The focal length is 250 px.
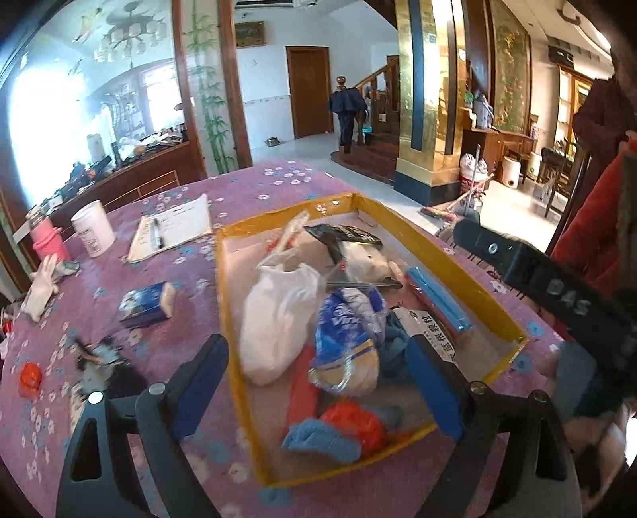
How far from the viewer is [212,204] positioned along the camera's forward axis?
49.9 cm

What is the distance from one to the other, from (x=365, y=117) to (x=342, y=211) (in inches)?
126.48

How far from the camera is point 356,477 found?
126mm

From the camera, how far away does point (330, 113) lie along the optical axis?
4413mm

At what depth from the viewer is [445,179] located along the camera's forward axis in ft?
6.267

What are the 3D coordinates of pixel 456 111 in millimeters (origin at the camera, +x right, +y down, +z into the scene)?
(1165, -1327, 1500)

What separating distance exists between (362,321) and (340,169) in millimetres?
2863

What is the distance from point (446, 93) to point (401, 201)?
1.080 metres

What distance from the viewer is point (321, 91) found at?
403.2cm

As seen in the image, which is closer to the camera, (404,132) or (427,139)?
(427,139)

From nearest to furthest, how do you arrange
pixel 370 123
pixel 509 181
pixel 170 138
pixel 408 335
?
pixel 408 335
pixel 170 138
pixel 509 181
pixel 370 123

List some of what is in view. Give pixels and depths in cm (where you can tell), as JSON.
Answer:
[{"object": "white plastic bag", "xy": [275, 315], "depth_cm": 19.5}, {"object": "orange bag", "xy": [358, 422], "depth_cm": 12.5}, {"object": "blue cloth", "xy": [323, 438], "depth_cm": 11.5}, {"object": "tissue pack", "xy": [147, 303], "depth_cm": 24.1}, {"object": "pink bottle", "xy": [48, 239]}, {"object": "white cup", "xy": [94, 233]}]

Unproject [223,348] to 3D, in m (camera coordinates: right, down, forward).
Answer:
(-0.045, 0.037, 0.106)

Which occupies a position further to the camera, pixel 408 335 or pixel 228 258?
pixel 228 258

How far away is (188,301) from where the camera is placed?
27.4cm

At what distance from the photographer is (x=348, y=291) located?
0.640 feet

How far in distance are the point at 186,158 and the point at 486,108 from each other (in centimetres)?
251.1

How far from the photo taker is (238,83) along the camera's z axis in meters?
0.917
